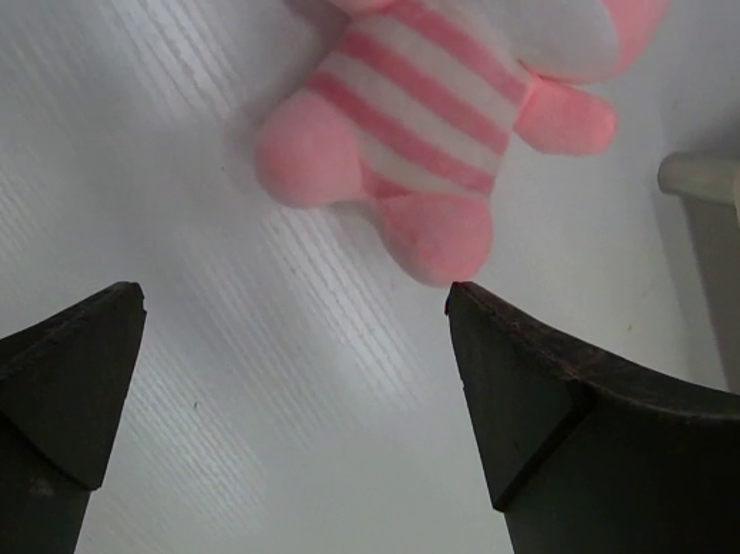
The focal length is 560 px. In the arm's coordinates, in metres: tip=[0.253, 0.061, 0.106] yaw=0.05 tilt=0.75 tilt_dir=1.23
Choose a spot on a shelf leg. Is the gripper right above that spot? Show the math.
Shelf leg: at (707, 173)
Where the gripper would land: (227, 225)
Gap right in the image ≈ 0.251 m
Gap up in the image ≈ 0.013 m
Image right, in the arm's axes = (cos(yaw), sin(yaw)) = (cos(0.05), sin(0.05)) = (0.999, 0.050)
Image up, in the arm's axes = (-sin(yaw), cos(yaw)) = (-0.050, 0.999)
Move = gap right * image right + gap up * image up = 0.251 * (0.999, 0.050) + 0.013 * (-0.050, 0.999) = (0.250, 0.026) m
Target = tip + move = (0.253, 0.061) + (0.250, 0.026) = (0.503, 0.087) m
Length of the move = sqrt(0.250^2 + 0.026^2) = 0.251 m
Lined up (within 0.02 m)? 0.251 >= 0.02, so no
